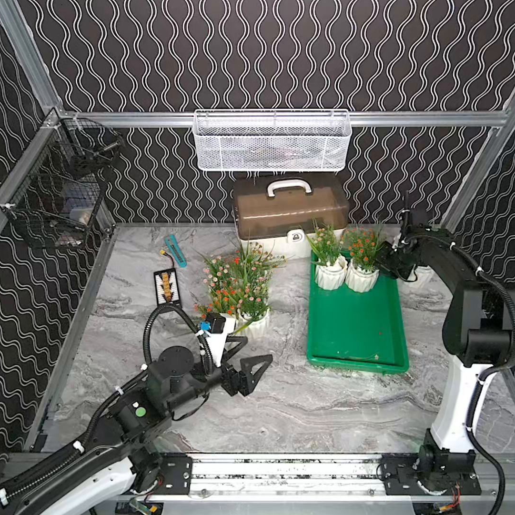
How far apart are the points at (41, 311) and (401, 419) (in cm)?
92.0
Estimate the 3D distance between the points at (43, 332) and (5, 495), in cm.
53.0
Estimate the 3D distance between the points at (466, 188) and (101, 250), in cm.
121.2
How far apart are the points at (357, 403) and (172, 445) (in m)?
0.442
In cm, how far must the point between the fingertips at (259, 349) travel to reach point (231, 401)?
22.1
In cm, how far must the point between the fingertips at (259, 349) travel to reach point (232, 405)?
22.2
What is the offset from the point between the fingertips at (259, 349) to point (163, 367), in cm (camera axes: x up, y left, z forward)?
1.3, 15.0, -16.7
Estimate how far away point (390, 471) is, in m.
0.756
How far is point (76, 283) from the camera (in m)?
1.077
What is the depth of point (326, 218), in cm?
109.8
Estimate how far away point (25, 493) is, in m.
0.455
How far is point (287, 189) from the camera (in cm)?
103.5
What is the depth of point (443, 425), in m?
0.653
